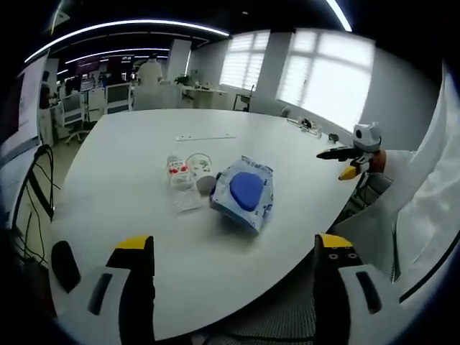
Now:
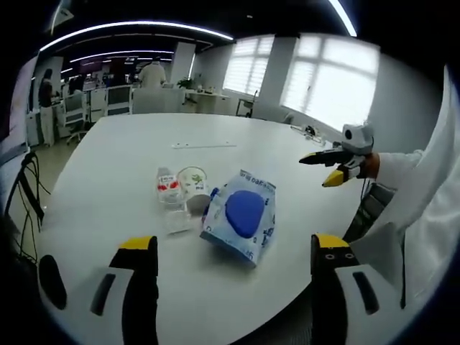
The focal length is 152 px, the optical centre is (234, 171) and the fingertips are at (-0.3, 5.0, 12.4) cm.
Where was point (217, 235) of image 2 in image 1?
[225, 205]
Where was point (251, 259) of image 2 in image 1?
[254, 227]
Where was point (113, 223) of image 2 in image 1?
[126, 206]
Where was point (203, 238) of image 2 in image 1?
[213, 208]
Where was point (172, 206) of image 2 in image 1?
[183, 187]
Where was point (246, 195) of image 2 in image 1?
[247, 176]
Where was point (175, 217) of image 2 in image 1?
[186, 196]
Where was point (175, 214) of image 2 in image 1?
[186, 194]
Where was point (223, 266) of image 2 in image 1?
[229, 236]
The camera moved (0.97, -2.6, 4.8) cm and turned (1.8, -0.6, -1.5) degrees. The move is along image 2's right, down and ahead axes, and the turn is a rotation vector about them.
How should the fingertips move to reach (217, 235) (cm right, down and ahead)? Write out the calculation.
In image 1: (225, 205)
Lens distortion: too large to triangulate
Depth ~ 21.6 cm
Right of the camera ~ -2.6 cm
Down from the camera ~ 9.8 cm
Offset = (right, down, depth) - fingertips = (-2.6, 9.8, 21.6) - (-0.3, 5.0, 12.4) = (-2.3, 4.8, 9.2) cm
Between the fingers? no
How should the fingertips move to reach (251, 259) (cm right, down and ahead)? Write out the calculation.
In image 1: (254, 227)
Lens distortion: too large to triangulate
Depth ~ 21.0 cm
Right of the camera ~ 2.8 cm
Down from the camera ~ 13.9 cm
Offset = (right, down, depth) - fingertips = (2.8, 13.9, 21.0) - (-0.3, 5.0, 12.4) = (3.1, 8.9, 8.6) cm
Between the fingers? no
